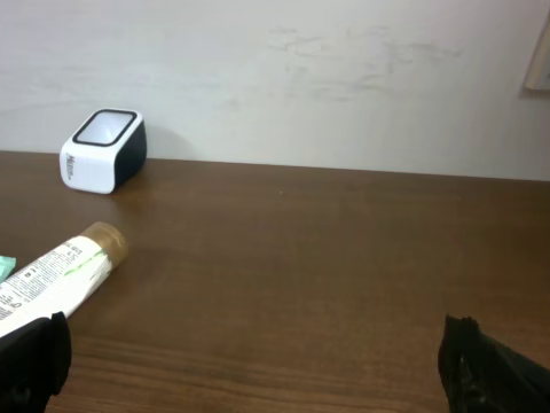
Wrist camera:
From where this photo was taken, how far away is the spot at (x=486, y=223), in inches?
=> Somewhere near 19.7 inches.
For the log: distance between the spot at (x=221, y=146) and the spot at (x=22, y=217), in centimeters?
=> Somewhere around 31.0 centimeters.
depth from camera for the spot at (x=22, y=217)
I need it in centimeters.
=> Around 44.6 centimeters.
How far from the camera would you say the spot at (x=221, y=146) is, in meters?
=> Around 0.617 meters.
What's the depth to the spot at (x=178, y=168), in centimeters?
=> 59.7 centimeters from the camera.
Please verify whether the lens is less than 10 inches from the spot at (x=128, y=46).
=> no
